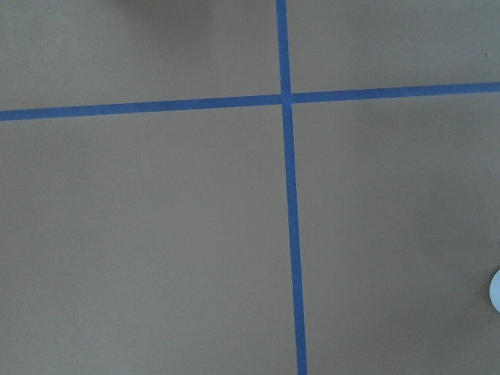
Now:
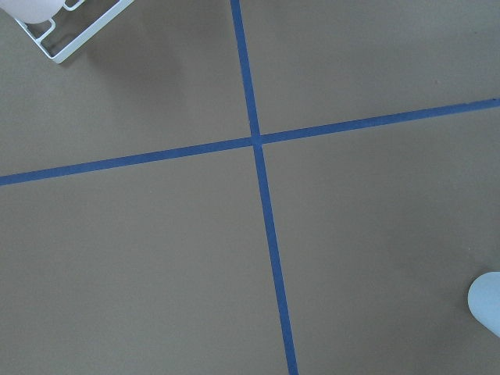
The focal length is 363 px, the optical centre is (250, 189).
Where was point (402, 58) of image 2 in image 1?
[453, 25]
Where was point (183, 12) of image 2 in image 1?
out of view
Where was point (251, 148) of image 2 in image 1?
[279, 106]
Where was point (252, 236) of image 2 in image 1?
[272, 202]
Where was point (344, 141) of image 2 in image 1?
[380, 109]
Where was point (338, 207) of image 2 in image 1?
[367, 180]
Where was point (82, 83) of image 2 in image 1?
[98, 15]
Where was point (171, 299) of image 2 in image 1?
[179, 261]
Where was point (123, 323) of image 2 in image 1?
[125, 282]
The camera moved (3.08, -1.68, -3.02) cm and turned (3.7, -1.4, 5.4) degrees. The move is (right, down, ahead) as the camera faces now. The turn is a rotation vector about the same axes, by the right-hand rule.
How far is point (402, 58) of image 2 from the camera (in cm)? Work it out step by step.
Same point in image 1: (453, 25)
Lens distortion: small
With the camera's turn undone = (453, 25) rotated by (-3.7, 1.4, -5.4) degrees = (444, 32)
Parallax in x = 444 − 402 = 42 px
Pixels from centre = 444 − 250 = 194 px
Depth = (focal length × move right − pixels from centre × move ahead) / parallax = (363 × 3.08 − 194 × (-3.02)) / 42 = (1118.04 − (-585.88)) / 42 = 1703.92 / 42 = 40.6 cm
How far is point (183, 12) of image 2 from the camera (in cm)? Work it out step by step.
Same point in image 1: out of view, so can't triangulate
Estimated depth ≈ 40.7 cm
